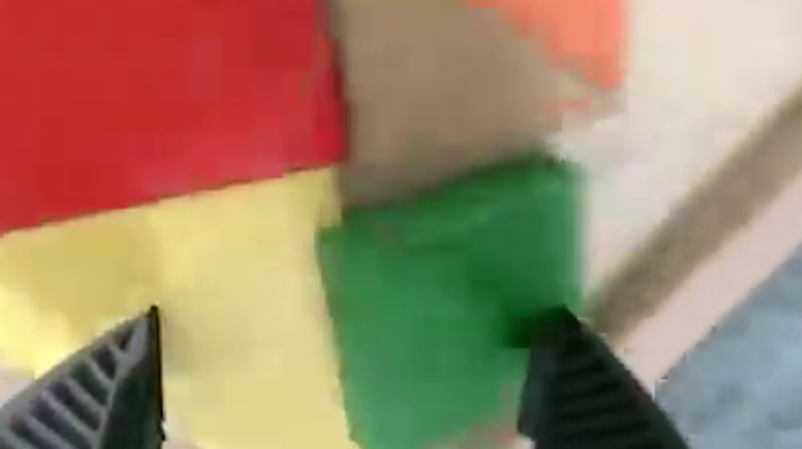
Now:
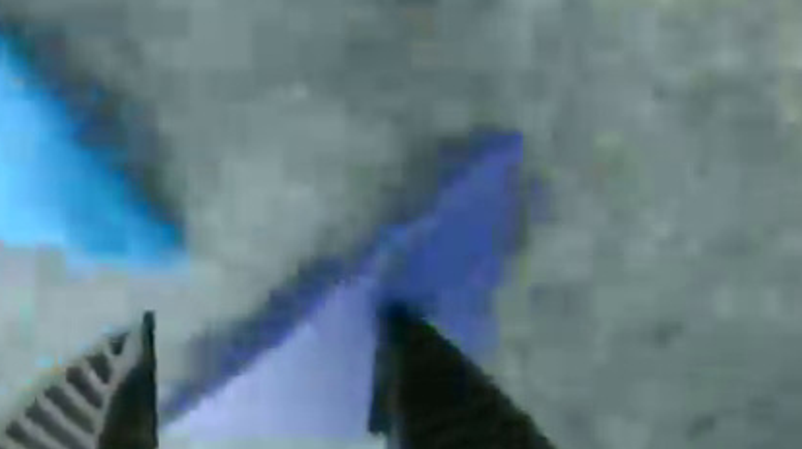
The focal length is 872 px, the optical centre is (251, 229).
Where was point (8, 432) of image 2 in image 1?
on the gripper
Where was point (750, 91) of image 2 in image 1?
out of view
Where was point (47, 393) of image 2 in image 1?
on the gripper
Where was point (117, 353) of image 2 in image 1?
on the gripper
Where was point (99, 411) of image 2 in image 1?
on the gripper
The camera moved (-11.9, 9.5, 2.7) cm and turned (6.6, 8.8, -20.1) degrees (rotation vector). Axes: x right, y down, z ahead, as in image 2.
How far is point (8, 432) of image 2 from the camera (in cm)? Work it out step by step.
In image 1: it moves with the camera, so can't triangulate
Estimated depth ≈ 10.1 cm
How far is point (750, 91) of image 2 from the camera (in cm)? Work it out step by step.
In image 1: out of view, so can't triangulate
Estimated depth ≈ 12.1 cm
